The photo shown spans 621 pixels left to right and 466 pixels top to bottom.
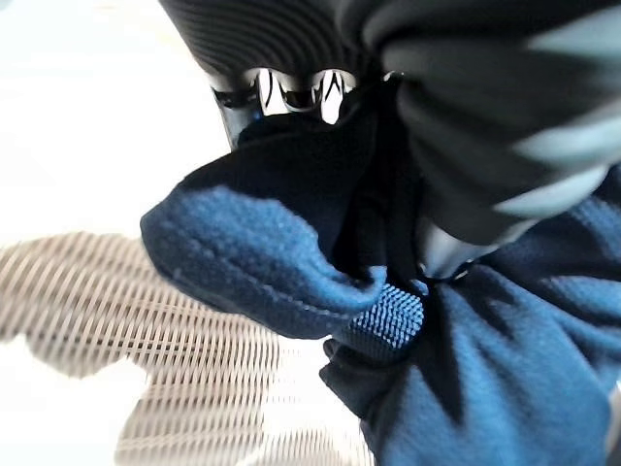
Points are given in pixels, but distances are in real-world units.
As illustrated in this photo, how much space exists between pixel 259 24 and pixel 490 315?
8.5 centimetres

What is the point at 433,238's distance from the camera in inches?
2.79

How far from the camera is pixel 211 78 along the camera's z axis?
0.086 metres

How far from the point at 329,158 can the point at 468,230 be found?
0.035m

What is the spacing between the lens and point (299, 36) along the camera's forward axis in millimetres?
65

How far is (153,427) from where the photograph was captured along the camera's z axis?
20.2 cm

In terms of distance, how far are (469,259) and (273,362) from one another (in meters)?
0.233

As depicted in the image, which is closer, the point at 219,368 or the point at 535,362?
the point at 535,362

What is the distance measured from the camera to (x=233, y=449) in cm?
22.4

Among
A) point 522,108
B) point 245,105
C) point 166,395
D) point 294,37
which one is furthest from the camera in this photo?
point 166,395

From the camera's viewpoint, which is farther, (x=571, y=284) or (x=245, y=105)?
(x=245, y=105)

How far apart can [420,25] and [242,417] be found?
0.263m

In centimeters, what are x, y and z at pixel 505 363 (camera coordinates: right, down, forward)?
(4.4, 2.7, 7.2)

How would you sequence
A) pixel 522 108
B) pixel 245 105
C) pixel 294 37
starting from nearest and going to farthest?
pixel 522 108 < pixel 294 37 < pixel 245 105

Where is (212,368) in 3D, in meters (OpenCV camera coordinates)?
(-0.082, 0.092, 0.238)

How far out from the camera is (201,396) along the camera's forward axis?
226 mm

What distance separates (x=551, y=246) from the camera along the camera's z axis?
0.073 metres

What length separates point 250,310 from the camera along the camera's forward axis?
6.1 cm

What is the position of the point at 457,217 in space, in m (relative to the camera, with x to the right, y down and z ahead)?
(0.030, -0.007, 0.065)

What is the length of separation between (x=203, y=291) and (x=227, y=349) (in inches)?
8.29

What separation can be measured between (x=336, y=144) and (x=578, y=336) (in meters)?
0.074

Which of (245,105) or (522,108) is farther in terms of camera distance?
(245,105)

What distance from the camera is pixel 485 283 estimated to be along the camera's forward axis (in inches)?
3.15
